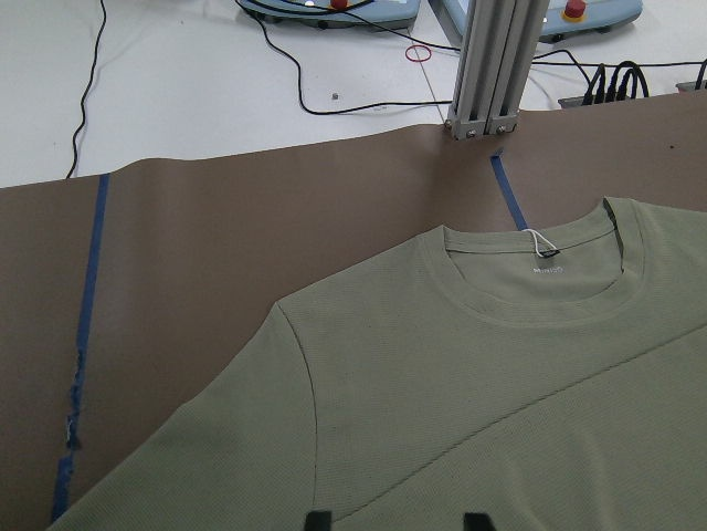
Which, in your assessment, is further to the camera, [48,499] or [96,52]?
[96,52]

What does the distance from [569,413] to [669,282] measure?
15.8 centimetres

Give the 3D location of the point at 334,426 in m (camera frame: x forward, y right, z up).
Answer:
(0.377, -0.015, -0.120)

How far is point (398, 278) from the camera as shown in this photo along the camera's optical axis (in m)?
0.448

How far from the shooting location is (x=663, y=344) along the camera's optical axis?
408mm

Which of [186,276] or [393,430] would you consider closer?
[393,430]

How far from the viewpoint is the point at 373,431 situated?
0.374 m

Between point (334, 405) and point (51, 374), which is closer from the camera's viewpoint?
point (334, 405)

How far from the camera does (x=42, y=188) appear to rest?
524 mm

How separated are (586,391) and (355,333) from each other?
181 millimetres

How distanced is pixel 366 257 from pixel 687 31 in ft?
2.405

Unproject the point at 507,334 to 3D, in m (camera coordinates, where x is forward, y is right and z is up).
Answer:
(0.415, 0.124, -0.057)

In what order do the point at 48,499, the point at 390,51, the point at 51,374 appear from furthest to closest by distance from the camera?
1. the point at 390,51
2. the point at 51,374
3. the point at 48,499

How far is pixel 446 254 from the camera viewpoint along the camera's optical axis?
459 mm

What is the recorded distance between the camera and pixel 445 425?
14.76 inches

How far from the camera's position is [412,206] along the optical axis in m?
0.495

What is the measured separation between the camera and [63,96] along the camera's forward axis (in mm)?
767

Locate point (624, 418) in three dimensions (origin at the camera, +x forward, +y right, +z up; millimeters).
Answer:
(371, 196, -113)

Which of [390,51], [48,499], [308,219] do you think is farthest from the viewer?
[390,51]

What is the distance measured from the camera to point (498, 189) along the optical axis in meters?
0.503

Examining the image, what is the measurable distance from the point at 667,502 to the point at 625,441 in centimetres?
4.3

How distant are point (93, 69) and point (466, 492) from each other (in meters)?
0.811

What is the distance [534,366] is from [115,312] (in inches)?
13.81
